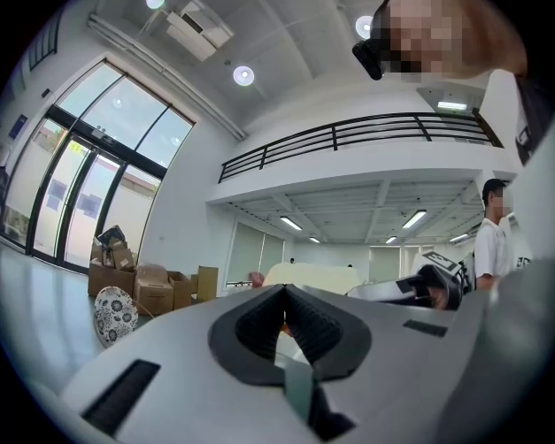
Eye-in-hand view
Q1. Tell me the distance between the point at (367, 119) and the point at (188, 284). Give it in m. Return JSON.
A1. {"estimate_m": 4.233}

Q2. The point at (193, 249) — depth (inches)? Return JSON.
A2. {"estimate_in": 116.1}

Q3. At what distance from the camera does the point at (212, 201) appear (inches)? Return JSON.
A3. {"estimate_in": 122.5}

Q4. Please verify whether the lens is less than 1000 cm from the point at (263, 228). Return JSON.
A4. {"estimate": true}

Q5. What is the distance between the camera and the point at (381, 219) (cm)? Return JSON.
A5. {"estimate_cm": 322.5}

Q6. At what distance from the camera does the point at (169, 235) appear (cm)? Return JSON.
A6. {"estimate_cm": 248.7}

